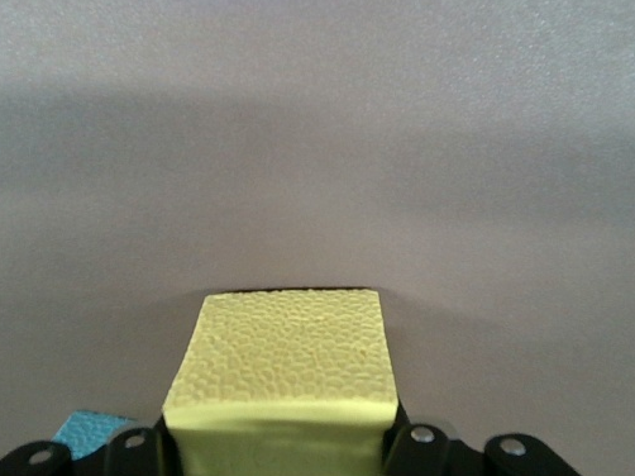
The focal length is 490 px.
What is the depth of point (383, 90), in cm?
15.5
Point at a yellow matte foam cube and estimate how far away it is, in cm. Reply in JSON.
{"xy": [282, 403], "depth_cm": 11.6}
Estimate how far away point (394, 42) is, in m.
0.152
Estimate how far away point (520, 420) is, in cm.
18.5
